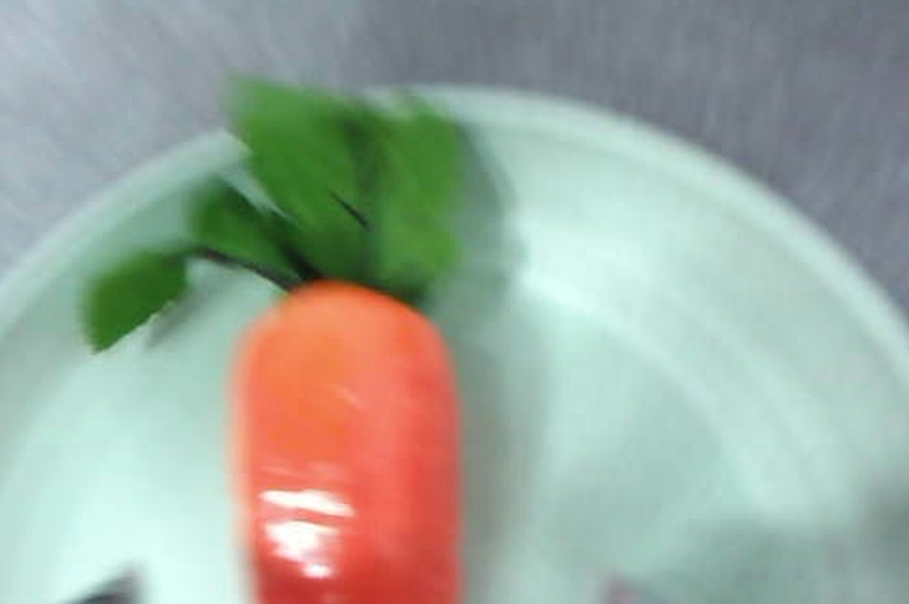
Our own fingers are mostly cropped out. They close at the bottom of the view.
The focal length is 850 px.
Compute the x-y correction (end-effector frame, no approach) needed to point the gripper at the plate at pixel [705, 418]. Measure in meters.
Right by 0.063m, up by 0.015m.

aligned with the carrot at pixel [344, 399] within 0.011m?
No.

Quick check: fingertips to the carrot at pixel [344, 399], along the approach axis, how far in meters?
0.015m.

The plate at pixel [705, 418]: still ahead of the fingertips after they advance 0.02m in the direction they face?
Yes.

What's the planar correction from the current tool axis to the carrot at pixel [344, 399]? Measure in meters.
Left by 0.005m, up by 0.027m.

